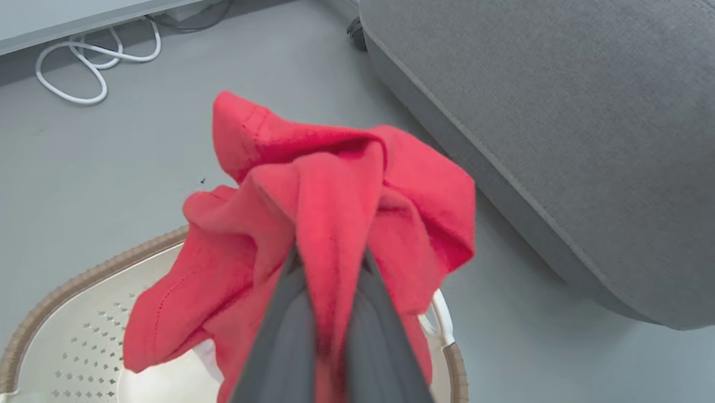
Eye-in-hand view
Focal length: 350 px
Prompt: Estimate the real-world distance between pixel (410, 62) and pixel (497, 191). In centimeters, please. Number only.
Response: 19.5

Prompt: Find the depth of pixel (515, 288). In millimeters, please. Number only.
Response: 472

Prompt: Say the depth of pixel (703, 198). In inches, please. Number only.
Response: 10.2

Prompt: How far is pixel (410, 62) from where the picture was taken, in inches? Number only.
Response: 17.8

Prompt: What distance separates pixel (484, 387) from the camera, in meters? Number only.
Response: 0.407

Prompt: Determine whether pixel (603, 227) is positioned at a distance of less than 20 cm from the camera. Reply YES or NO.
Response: NO

